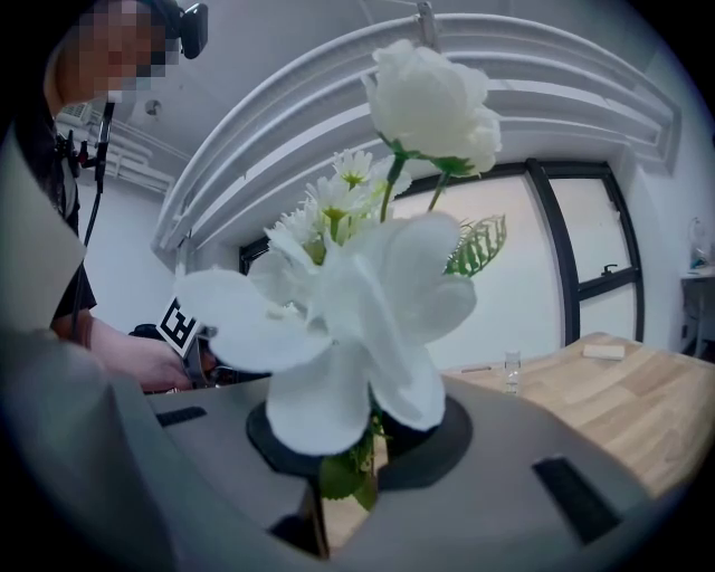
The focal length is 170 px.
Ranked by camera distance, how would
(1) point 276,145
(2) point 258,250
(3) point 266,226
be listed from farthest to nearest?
(2) point 258,250, (3) point 266,226, (1) point 276,145

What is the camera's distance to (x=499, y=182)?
32.17 inches

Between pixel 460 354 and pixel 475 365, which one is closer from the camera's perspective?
pixel 475 365

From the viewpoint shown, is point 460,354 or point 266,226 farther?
point 266,226

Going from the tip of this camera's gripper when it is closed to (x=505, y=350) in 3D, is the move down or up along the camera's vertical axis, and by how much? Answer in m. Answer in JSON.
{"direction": "down", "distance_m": 0.351}

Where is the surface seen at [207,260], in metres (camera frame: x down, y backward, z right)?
(-0.238, -1.470, -1.675)

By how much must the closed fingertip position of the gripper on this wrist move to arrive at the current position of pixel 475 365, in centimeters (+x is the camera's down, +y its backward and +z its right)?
(30.1, -48.5, 49.6)

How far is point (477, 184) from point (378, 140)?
691mm

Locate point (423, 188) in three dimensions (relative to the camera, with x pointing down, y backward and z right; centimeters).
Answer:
(-62.1, -98.6, 42.0)

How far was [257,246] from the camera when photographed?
5.045ft

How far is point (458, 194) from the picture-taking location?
92.7 centimetres

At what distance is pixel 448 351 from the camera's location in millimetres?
913

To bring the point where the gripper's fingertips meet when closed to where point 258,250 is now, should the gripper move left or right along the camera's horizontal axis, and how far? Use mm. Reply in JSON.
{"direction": "left", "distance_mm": 1006}

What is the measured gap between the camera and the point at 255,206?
1176mm

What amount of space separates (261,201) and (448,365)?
176.1 cm

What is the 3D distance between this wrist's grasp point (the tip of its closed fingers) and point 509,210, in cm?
127.0

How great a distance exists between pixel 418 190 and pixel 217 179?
55.18 inches

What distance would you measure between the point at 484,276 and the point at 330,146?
4.033 feet

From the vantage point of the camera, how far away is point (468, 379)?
510 millimetres

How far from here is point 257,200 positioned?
3.860 ft

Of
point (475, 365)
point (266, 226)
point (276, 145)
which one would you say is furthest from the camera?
point (266, 226)

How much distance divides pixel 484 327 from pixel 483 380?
477mm

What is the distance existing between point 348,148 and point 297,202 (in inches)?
19.66

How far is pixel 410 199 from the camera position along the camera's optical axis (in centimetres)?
104.9

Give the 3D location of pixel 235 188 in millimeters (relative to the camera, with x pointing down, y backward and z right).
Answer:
(-756, -1065, -1000)

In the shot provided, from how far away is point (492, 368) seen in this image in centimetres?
53.1
